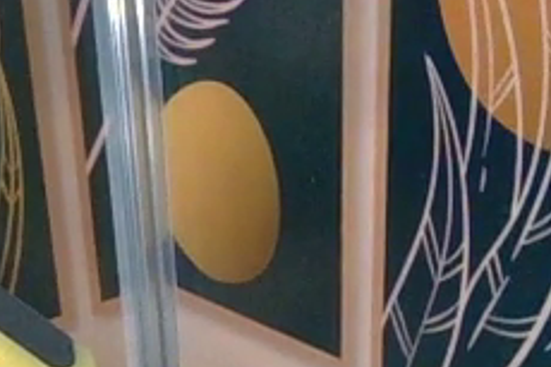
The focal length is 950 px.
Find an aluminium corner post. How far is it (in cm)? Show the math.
Location: (116, 48)
Endpoints: (100, 77), (160, 72)
Apparent size = sqrt((160 - 100)**2 + (77 - 72)**2) = 60 px
True size ~ 5.3 cm
Distance from the camera = focal length * true size / apparent size = 950 * 5.3 / 60 = 83.9 cm
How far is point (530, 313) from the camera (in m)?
0.597
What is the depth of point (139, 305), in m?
0.928
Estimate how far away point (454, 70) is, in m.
0.590
